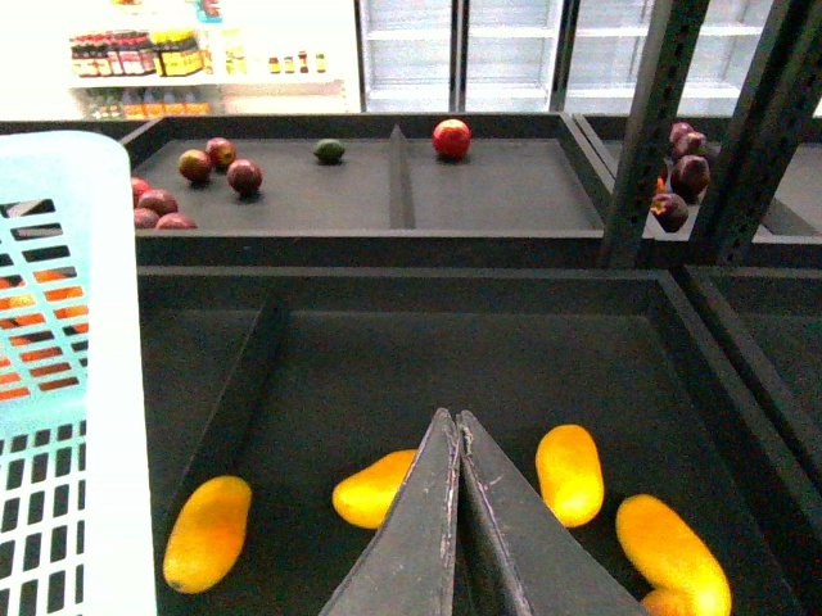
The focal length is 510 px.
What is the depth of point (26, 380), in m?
0.34
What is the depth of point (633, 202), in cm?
74.3
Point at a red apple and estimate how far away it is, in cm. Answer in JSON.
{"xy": [244, 173], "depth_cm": 122.8}
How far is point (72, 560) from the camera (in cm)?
32.5
